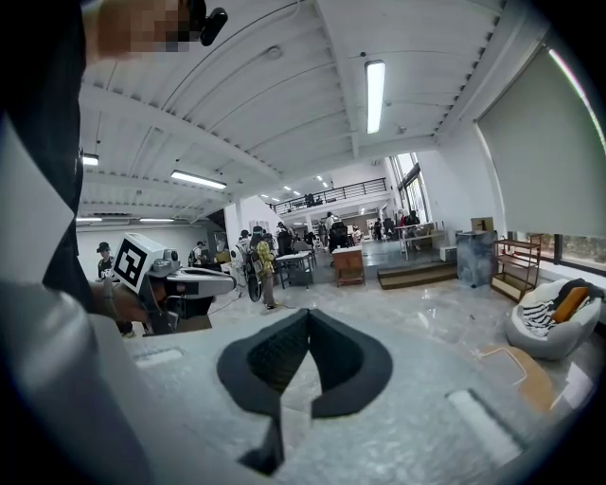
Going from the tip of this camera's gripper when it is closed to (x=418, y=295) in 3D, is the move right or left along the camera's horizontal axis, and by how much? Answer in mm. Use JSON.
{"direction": "right", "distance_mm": 1772}

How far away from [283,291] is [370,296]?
198.2 cm

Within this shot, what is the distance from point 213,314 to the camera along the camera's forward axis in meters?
2.330

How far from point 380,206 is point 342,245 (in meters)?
2.803

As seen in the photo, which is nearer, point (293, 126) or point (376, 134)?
point (293, 126)

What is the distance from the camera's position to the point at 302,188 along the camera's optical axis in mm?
5139

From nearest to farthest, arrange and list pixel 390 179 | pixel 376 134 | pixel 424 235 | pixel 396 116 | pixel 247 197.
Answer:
1. pixel 396 116
2. pixel 376 134
3. pixel 424 235
4. pixel 247 197
5. pixel 390 179

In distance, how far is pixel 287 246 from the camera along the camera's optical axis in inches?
150.13

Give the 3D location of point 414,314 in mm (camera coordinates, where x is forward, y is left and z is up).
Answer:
(1467, -1383, -961)

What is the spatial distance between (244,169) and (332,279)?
330.8 centimetres

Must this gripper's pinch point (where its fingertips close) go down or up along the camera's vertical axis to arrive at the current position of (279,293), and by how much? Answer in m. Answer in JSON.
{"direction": "down", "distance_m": 1.211}

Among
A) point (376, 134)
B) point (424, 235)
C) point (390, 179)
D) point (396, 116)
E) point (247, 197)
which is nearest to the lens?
point (396, 116)

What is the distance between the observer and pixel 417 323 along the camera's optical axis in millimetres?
1282

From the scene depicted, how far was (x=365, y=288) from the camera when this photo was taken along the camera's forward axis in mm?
2626

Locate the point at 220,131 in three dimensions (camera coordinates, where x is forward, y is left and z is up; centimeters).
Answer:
(159.8, 125.5, 157.0)

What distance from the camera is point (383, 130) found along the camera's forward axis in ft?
6.948

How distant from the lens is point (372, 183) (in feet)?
16.415

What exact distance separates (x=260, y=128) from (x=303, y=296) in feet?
10.210

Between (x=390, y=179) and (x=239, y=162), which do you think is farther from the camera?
(x=390, y=179)

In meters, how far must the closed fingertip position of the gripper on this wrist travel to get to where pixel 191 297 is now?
0.202

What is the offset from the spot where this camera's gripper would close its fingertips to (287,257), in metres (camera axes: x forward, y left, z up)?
(3.385, 0.469, -0.386)

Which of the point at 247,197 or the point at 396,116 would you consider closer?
the point at 396,116

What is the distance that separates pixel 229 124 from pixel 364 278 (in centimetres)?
360.7

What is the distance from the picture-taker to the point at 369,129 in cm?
168.6

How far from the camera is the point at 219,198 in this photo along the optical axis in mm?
3750

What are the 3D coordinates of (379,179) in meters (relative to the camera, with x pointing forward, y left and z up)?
(4.912, -2.769, 2.291)

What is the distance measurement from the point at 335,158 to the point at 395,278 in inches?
111.40
